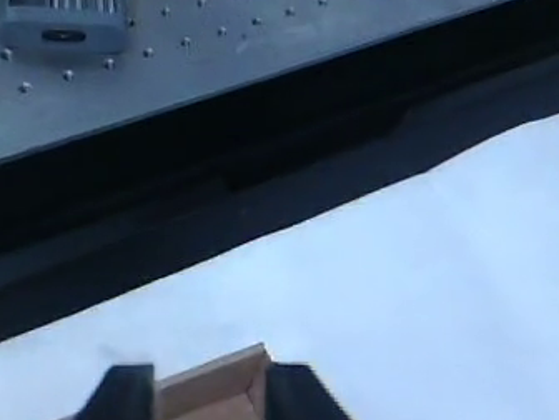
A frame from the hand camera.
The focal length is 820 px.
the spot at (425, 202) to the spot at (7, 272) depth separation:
98 mm
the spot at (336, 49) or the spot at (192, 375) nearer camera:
The spot at (192, 375)
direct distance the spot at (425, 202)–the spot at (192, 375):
208 mm
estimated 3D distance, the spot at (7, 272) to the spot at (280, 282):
146 mm
